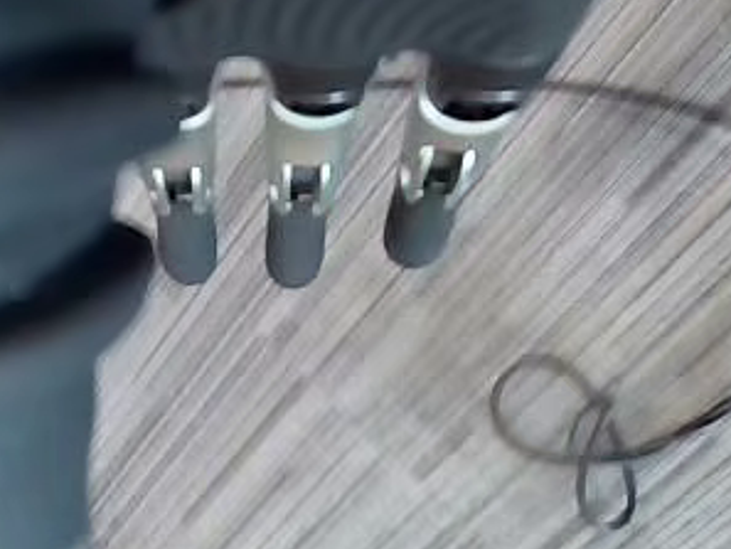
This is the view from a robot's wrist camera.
**Which is at a greater distance from the camera, pixel [451, 456] or pixel [510, 3]?**
pixel [451, 456]

**Which is nearer to us in this shot, pixel [550, 89] or pixel [109, 444]?**
pixel [550, 89]

**Which is nearest the camera out of pixel [454, 153] and pixel [399, 540]?**
pixel [454, 153]

**From the camera, how far is pixel [631, 449]?**
53.9 centimetres

**In three-dimensional space, how far apart are pixel [399, 540] and pixel [550, 89]?**
35.7 centimetres

**What's the spatial distance between pixel [454, 153] and pixel [109, 444]?**
63.4 centimetres

